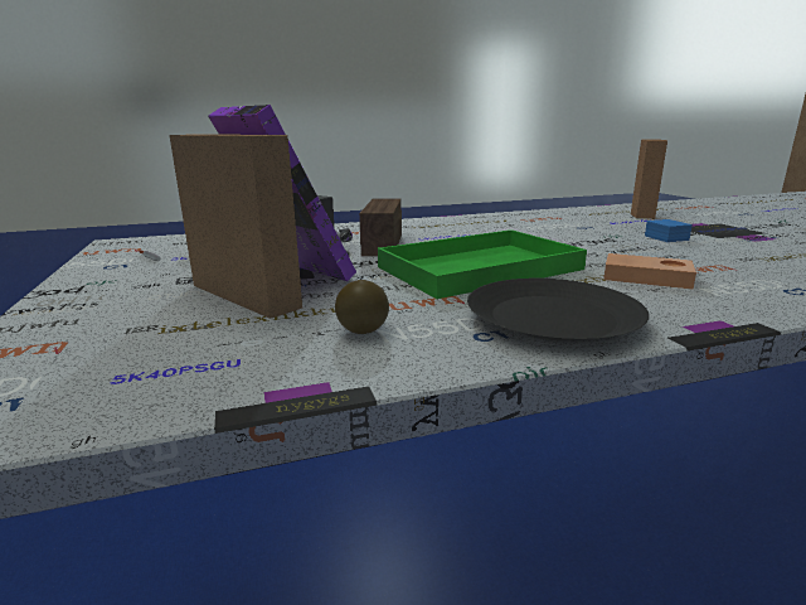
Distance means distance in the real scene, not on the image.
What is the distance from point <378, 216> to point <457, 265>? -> approx. 0.109 m
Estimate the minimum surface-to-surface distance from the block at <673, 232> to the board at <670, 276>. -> approx. 0.152 m
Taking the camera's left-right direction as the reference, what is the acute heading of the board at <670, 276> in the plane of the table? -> approx. 24 degrees
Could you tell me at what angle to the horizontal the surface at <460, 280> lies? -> approx. 90 degrees
